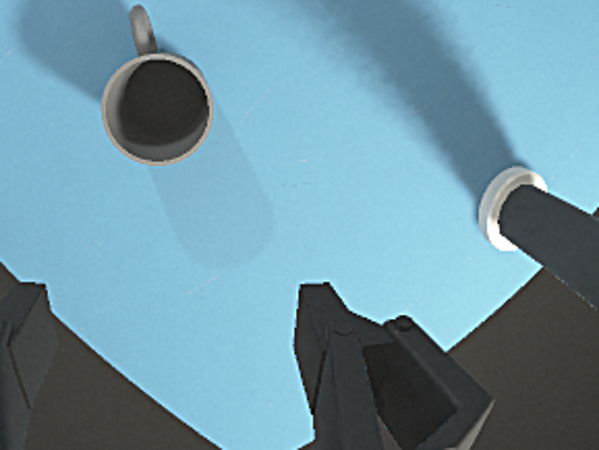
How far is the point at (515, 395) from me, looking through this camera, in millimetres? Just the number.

1881

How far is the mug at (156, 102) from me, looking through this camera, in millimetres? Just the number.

337

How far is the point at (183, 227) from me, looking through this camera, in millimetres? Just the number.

388

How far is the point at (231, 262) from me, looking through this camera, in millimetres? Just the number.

412

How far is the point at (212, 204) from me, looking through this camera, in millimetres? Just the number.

386

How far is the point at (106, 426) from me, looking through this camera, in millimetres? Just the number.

1427

